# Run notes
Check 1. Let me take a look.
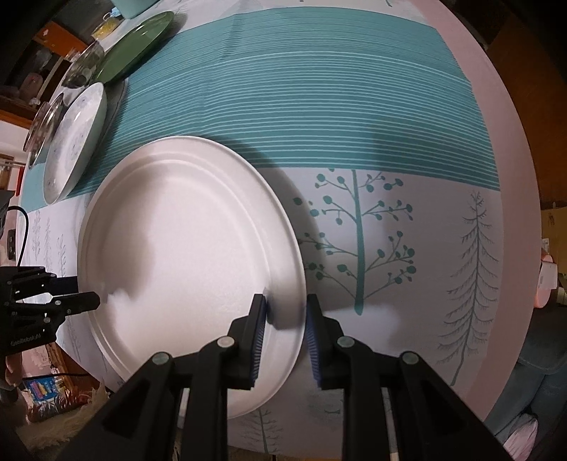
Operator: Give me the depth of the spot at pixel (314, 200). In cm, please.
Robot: 13.3 centimetres or so.
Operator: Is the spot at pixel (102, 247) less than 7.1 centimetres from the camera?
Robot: no
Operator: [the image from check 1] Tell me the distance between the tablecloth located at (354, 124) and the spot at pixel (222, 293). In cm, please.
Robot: Estimated: 14.7 centimetres.
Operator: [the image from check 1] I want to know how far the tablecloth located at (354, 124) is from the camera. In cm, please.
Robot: 12.9 centimetres from the camera.
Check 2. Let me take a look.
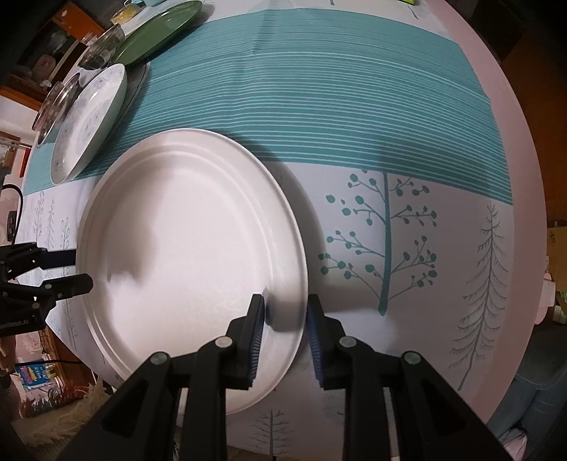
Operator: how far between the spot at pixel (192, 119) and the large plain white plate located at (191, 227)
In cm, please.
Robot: I'd say 9.4 centimetres.
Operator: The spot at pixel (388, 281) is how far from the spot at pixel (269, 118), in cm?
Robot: They're about 13.9 centimetres apart.
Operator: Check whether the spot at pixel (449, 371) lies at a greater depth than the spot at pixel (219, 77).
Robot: no
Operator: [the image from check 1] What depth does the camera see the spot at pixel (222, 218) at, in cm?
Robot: The spot at pixel (222, 218) sits about 13.6 centimetres away.
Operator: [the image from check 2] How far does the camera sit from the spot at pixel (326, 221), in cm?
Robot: It's roughly 13.2 centimetres from the lens.
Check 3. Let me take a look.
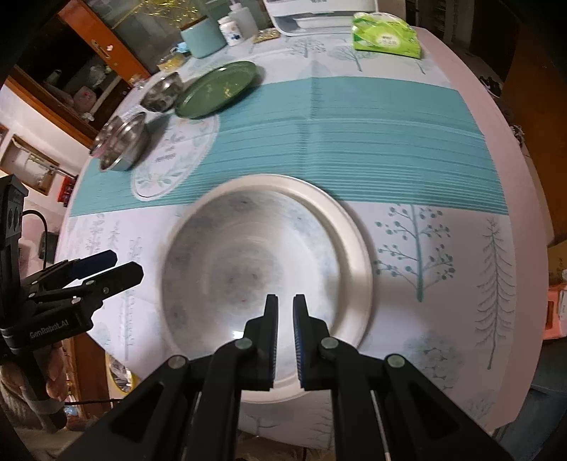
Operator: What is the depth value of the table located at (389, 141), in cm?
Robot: Estimated at 20.8 centimetres.
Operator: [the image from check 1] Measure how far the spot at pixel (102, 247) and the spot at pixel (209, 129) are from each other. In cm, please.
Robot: It comes to 15.1 centimetres.
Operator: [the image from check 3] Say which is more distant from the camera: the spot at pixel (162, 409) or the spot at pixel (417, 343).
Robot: The spot at pixel (417, 343).
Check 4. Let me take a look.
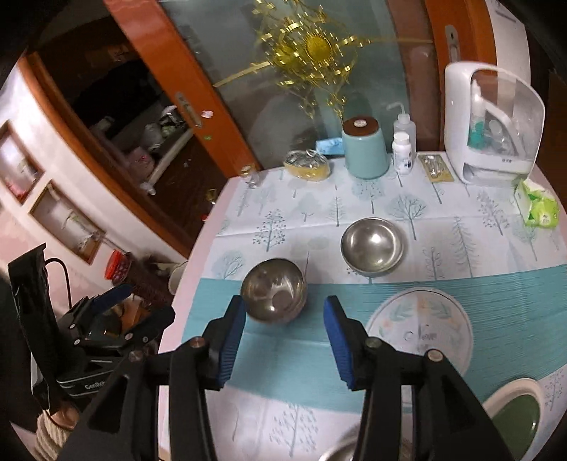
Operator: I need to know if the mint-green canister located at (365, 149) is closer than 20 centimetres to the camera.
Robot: no
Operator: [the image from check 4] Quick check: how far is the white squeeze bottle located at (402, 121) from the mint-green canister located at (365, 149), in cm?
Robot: My estimate is 14.2 centimetres.
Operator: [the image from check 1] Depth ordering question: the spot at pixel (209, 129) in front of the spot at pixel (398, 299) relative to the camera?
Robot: no
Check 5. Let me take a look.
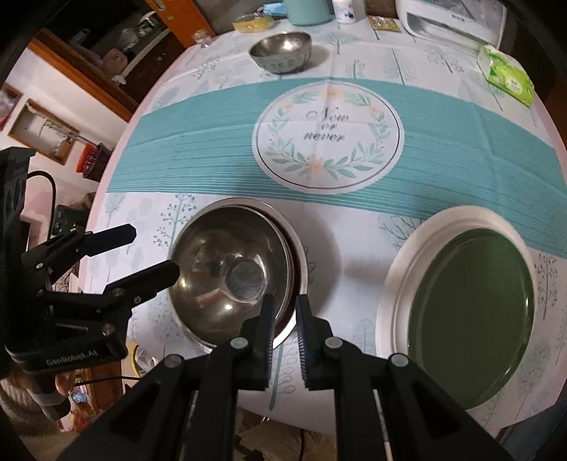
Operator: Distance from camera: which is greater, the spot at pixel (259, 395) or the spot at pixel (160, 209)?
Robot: The spot at pixel (160, 209).
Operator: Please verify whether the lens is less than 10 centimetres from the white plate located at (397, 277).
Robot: no
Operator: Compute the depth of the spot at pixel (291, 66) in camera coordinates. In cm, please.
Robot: 26.6 centimetres.
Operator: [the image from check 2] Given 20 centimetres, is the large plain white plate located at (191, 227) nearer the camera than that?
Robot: yes
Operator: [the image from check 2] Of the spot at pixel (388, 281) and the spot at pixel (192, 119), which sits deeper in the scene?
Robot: The spot at pixel (192, 119), it's more distant.
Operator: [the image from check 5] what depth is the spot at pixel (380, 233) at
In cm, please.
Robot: Close to 20.5 centimetres.
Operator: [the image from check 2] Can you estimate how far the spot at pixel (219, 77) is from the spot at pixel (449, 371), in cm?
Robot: Roughly 32.1 centimetres.
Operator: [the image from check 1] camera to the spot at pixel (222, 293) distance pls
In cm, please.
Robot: About 13.7 centimetres.
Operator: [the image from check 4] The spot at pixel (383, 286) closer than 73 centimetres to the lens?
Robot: yes
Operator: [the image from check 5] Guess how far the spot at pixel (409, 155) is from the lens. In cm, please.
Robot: About 21.1 centimetres from the camera.
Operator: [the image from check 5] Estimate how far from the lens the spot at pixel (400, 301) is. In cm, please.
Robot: Depth: 17.2 centimetres.
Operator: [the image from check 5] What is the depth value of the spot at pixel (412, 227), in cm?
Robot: Maybe 19.7 centimetres.
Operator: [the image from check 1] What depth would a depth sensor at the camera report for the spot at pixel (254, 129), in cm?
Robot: Close to 13.9 centimetres.
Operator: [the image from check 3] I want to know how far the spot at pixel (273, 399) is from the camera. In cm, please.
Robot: Around 15.5 centimetres.
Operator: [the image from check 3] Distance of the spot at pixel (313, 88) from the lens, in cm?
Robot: The depth is 26.3 centimetres.
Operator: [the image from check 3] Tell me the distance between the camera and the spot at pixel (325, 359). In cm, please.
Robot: Roughly 7.4 centimetres from the viewpoint.
